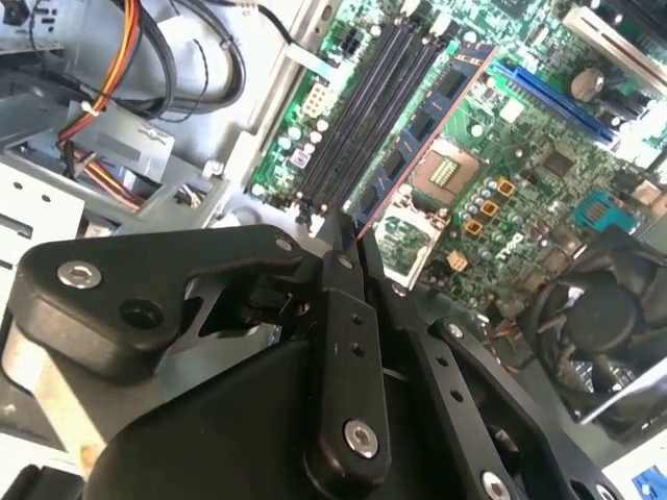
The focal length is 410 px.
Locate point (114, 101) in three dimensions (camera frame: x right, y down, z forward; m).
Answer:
(-0.125, -0.084, 0.233)

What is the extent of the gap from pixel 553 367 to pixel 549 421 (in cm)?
18.8

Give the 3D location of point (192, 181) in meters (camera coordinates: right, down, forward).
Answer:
(-0.098, -0.047, 0.286)

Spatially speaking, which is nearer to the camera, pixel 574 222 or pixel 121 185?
pixel 121 185

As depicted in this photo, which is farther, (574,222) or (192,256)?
(574,222)

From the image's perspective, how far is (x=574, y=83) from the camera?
0.858ft

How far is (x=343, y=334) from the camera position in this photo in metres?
0.084

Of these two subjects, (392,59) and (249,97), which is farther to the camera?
(249,97)

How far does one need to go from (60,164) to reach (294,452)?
288 mm

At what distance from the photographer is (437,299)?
35.8cm

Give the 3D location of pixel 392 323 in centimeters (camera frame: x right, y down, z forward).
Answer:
(1.5, 1.9, 10.5)

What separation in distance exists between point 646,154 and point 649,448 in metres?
0.197

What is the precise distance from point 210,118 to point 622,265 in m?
0.283

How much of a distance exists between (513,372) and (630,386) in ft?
0.324

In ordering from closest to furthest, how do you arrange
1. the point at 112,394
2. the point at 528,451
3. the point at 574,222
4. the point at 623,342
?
1. the point at 112,394
2. the point at 528,451
3. the point at 623,342
4. the point at 574,222

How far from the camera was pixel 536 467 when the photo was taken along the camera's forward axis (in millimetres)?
82

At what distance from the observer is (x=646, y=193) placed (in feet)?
0.910

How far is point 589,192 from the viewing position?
304 millimetres

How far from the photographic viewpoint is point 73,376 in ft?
0.207

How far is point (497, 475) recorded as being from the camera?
0.066 metres

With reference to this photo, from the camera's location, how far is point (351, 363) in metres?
0.077

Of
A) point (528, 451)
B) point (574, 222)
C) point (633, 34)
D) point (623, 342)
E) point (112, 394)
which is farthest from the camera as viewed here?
point (574, 222)

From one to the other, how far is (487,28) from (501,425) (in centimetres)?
24.4
